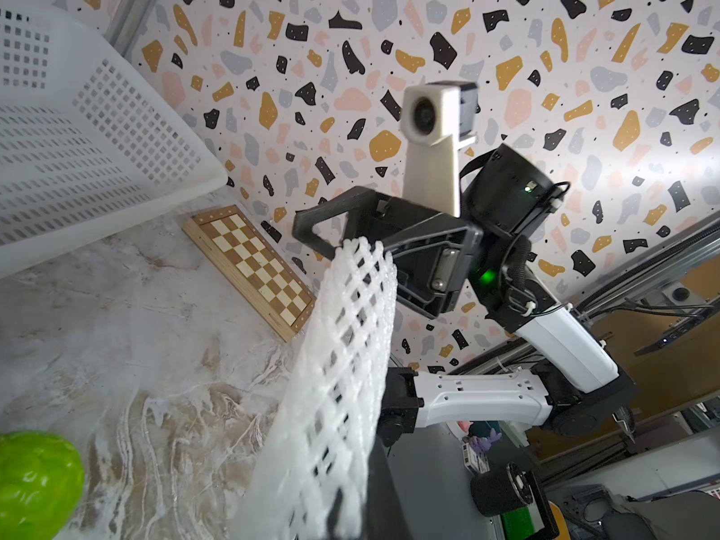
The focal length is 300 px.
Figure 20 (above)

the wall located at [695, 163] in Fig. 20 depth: 552 mm
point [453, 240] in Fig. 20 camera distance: 195 mm
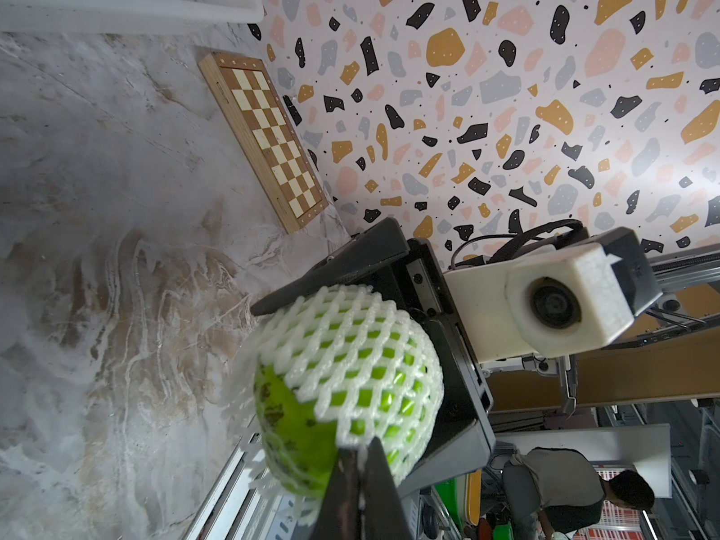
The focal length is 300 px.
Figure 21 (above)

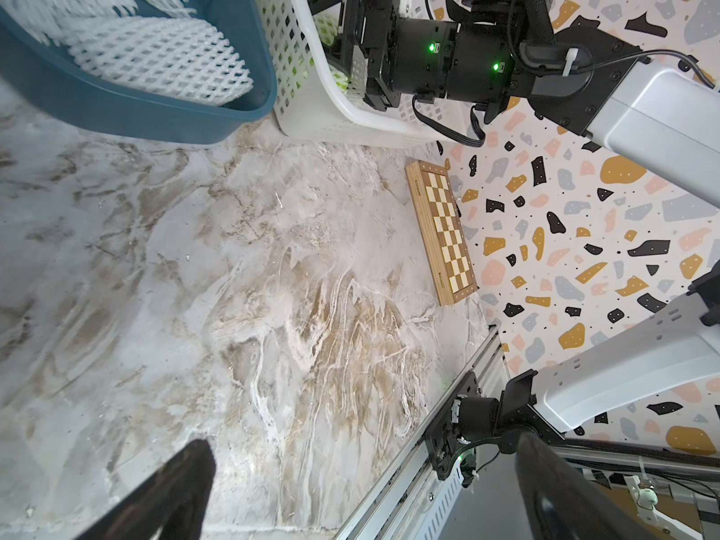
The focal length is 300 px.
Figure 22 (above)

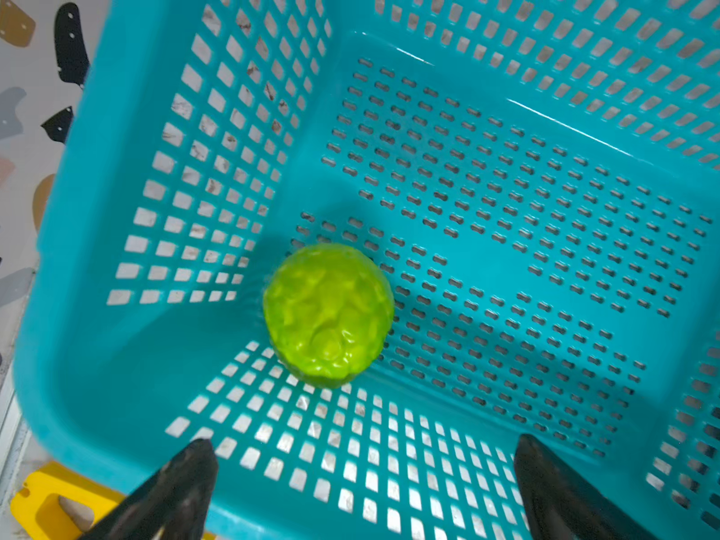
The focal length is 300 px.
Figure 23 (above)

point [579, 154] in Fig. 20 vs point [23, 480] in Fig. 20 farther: Point [579, 154] in Fig. 20
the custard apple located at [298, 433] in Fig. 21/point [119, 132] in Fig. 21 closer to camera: The custard apple located at [298, 433] in Fig. 21
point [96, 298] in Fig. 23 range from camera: 114 mm
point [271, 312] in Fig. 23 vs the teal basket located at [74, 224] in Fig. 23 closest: The teal basket located at [74, 224] in Fig. 23
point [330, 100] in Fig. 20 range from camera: 617 mm
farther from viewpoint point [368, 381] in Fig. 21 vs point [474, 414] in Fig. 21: Point [474, 414] in Fig. 21
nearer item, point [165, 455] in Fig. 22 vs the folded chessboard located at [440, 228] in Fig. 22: Point [165, 455] in Fig. 22
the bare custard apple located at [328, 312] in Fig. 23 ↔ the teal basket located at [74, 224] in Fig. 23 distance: 94 mm
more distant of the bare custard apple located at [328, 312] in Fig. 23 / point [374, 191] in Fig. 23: Point [374, 191] in Fig. 23
